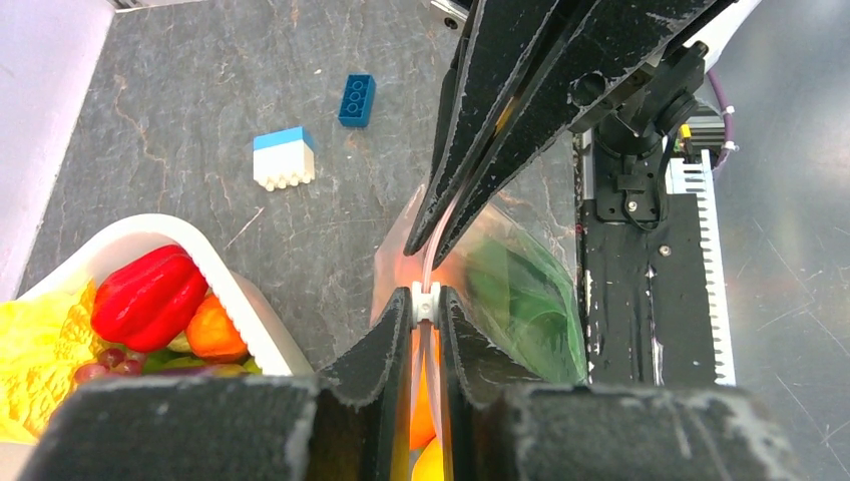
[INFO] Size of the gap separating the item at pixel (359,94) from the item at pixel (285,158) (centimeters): 4.0 cm
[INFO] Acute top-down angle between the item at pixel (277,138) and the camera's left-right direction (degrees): 4 degrees
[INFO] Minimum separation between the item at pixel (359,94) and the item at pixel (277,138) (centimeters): 4.0 cm
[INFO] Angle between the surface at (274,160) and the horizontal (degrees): 1 degree
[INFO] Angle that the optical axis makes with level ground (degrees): 69 degrees
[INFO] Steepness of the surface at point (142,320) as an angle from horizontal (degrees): 69 degrees
